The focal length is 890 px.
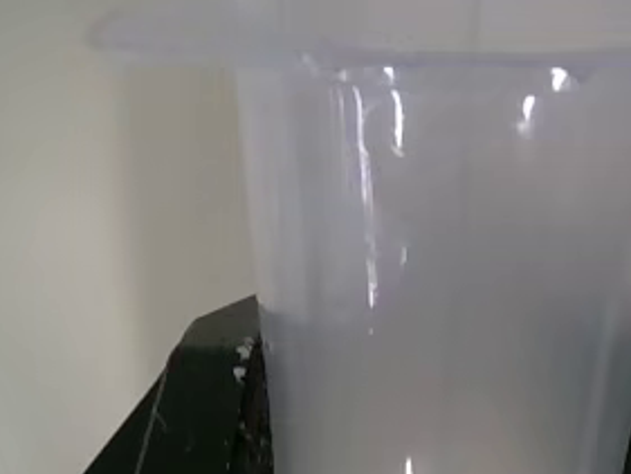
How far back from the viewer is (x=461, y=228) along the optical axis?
2.76 inches

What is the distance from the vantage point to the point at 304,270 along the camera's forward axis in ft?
0.249

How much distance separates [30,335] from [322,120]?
10.9cm

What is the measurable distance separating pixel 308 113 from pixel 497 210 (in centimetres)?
1.7

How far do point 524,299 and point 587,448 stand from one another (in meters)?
0.016

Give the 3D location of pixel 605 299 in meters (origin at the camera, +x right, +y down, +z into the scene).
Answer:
(0.024, 0.005, 0.073)

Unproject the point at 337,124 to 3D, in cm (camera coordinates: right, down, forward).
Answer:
(0.2, -0.9, 6.9)

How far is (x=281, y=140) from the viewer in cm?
7.2

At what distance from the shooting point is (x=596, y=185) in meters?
0.070

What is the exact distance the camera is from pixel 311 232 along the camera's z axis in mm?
74

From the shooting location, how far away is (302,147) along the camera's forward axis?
0.071m

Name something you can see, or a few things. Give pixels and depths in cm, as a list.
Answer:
- barrel [459,385]: 7.4 cm

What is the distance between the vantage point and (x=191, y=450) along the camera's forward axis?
0.070m

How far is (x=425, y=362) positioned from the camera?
0.241 ft
